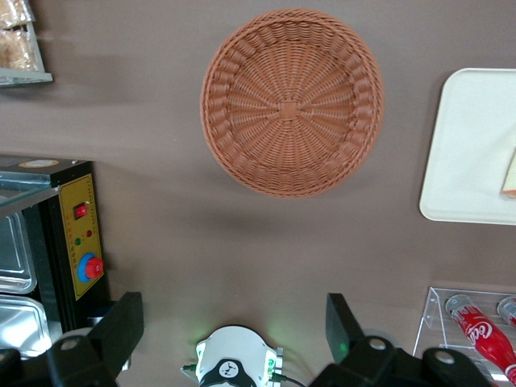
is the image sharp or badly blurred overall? mostly sharp
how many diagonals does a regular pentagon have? A regular pentagon has five diagonals.
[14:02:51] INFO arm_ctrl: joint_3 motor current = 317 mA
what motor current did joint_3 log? 317 mA
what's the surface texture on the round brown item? woven wicker
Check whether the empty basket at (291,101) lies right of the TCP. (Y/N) Y
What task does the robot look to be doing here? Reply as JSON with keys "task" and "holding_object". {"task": "tabletop pick and place, likely food or drink items", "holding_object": false}
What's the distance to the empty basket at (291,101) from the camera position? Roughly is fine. Looks like 54 centimeters.
